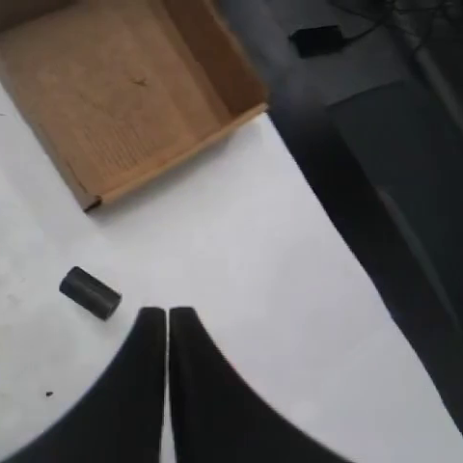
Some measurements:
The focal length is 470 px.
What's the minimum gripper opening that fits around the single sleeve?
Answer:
1.9 cm.
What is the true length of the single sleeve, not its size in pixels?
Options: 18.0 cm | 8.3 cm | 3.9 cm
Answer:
3.9 cm
